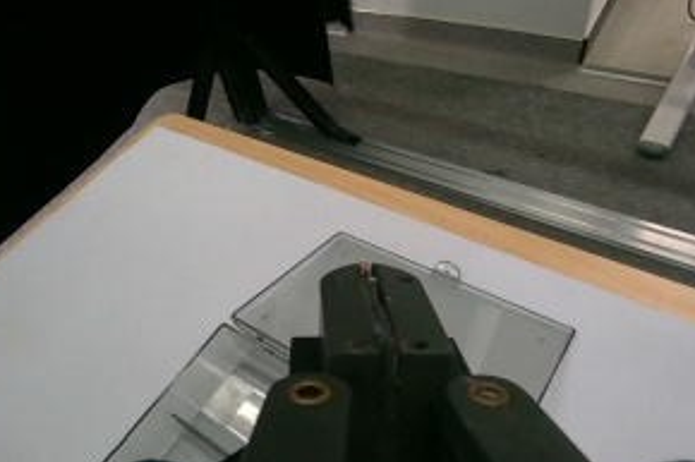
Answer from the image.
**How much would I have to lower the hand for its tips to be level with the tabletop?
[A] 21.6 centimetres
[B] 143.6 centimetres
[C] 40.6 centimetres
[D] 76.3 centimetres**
A

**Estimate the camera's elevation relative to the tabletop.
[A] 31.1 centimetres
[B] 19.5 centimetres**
A

